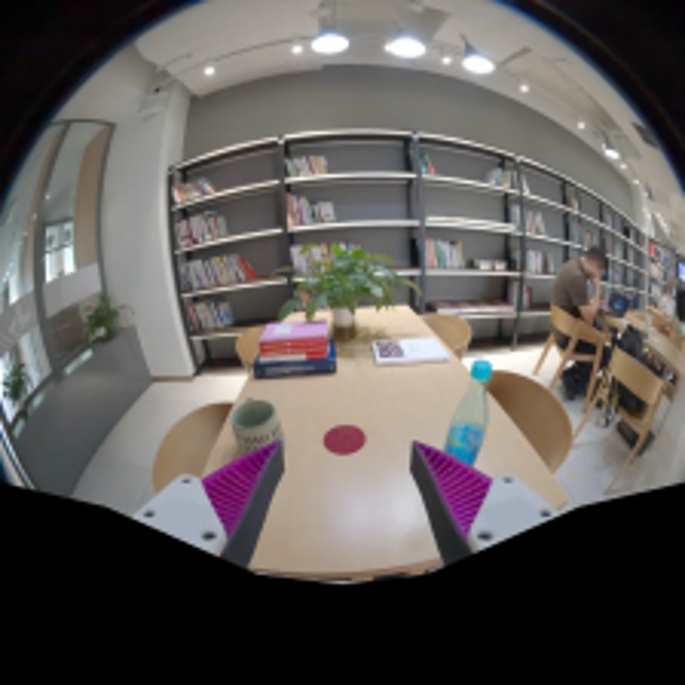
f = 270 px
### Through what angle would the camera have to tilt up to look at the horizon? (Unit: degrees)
~23 deg

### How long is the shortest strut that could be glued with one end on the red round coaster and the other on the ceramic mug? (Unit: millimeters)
~86 mm

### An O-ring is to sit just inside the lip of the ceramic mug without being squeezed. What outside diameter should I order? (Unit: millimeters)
~90 mm

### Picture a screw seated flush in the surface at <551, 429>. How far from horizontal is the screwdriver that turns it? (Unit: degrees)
~21 deg

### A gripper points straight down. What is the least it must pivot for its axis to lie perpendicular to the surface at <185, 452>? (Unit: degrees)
~63 deg

